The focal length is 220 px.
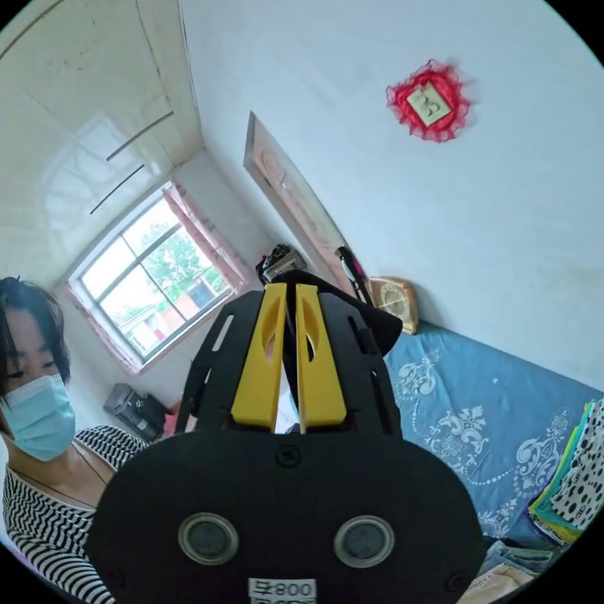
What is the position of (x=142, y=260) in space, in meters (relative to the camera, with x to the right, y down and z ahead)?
(-3.658, -0.922, 4.103)

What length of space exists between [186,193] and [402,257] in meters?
4.54

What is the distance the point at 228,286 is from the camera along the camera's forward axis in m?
4.61

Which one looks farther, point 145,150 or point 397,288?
point 145,150

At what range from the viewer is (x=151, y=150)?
2.70 metres

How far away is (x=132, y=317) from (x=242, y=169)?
4126mm

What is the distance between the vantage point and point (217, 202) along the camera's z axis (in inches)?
161.60

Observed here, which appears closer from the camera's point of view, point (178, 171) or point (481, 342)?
point (481, 342)

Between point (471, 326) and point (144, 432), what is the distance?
640.0 centimetres

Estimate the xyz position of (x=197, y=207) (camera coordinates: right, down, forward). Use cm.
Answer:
(-222.0, -200.3, 400.8)

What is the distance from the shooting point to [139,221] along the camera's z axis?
3.95 meters

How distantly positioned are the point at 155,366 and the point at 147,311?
1.33 meters

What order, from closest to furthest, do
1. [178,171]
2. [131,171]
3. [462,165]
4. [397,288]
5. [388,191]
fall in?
[462,165] → [388,191] → [397,288] → [131,171] → [178,171]

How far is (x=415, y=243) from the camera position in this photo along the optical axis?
47.92 inches

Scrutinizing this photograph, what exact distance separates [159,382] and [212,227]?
152.25 inches

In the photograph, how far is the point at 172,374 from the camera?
4.46 meters

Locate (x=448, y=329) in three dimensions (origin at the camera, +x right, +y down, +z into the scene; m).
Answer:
(1.135, 0.224, 1.465)

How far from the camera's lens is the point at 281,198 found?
293.4cm

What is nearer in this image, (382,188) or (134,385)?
(382,188)

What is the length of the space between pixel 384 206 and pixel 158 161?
4.40m

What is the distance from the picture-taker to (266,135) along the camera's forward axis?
1.79 meters

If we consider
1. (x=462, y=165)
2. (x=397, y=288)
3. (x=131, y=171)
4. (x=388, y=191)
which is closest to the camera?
(x=462, y=165)

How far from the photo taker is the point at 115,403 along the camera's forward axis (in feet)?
12.87
